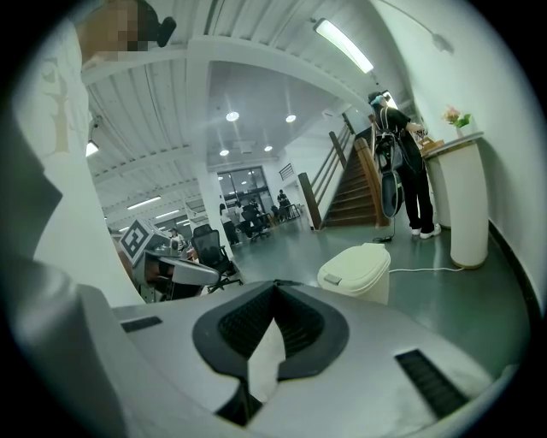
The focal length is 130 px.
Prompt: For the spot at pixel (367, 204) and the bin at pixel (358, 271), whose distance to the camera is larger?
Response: the spot at pixel (367, 204)

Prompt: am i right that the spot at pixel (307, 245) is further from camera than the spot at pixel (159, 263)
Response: yes

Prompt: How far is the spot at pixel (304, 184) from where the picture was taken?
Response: 9.3 ft

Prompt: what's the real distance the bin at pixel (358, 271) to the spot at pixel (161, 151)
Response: 11.6 ft

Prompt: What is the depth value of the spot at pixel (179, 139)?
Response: 6.7 ft

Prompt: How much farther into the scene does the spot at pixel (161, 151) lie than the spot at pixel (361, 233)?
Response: 1.0 ft

